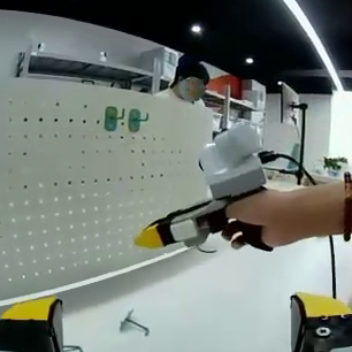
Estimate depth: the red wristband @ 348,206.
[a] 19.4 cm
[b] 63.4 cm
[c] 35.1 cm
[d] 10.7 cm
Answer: [a] 19.4 cm
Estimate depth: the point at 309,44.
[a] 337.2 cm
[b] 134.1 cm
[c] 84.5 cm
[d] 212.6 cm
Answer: [a] 337.2 cm
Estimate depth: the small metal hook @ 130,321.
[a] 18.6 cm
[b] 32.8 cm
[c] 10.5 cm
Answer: [b] 32.8 cm
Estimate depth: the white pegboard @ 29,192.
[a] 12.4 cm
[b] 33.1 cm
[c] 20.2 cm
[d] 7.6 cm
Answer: [b] 33.1 cm
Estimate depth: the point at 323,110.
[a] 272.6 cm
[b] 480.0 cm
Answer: [b] 480.0 cm
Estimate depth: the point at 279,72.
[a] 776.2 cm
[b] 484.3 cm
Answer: [b] 484.3 cm
